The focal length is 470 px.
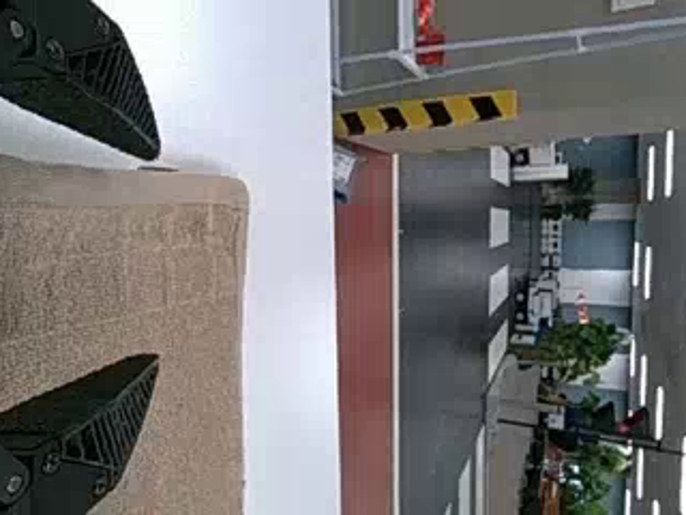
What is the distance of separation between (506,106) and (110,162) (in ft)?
5.866

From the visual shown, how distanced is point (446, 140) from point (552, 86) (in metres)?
0.689

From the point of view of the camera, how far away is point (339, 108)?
2.047m

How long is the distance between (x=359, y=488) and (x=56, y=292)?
283.4 cm

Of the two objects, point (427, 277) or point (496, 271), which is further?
point (496, 271)

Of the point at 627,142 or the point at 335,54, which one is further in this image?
the point at 627,142

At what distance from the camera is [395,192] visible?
3.024 m

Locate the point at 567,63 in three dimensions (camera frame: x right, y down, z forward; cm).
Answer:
(79.0, -68.5, 163.7)

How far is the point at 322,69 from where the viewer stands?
1.265 ft

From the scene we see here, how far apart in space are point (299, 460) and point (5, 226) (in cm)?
29.2

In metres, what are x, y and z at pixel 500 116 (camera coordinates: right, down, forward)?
(0.606, -0.541, 1.790)

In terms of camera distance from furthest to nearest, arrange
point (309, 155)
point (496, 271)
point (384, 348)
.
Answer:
point (496, 271) → point (384, 348) → point (309, 155)

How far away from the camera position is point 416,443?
11.844 feet

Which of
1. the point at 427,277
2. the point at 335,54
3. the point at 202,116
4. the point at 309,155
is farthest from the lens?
the point at 427,277

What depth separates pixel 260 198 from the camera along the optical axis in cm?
31.8

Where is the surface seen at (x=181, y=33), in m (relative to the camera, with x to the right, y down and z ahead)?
(-0.088, -0.123, 0.250)

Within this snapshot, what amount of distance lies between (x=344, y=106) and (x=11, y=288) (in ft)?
6.543

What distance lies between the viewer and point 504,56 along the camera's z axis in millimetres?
1703

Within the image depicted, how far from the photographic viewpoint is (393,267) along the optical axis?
3026mm

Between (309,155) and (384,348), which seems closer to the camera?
(309,155)

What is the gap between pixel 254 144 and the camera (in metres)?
0.310

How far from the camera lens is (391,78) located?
190.5cm

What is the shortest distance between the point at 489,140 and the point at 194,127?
2.273 metres
